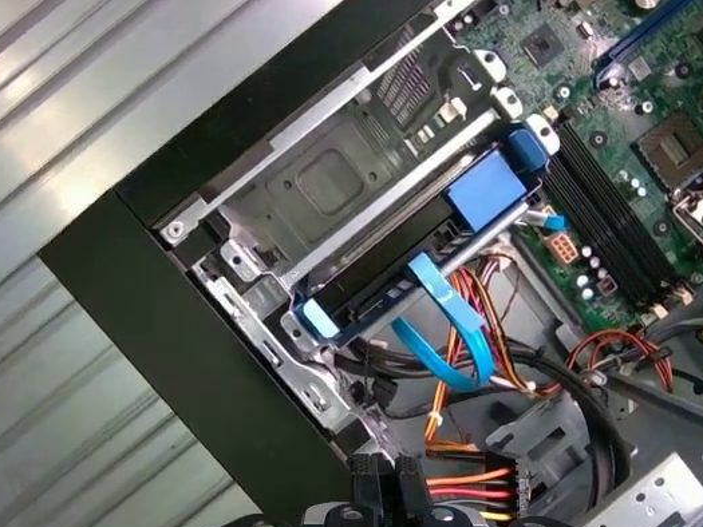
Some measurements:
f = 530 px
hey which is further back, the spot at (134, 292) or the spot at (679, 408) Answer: The spot at (679, 408).
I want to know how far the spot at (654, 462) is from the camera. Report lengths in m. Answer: About 0.216 m.
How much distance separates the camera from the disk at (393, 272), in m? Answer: About 0.210 m.
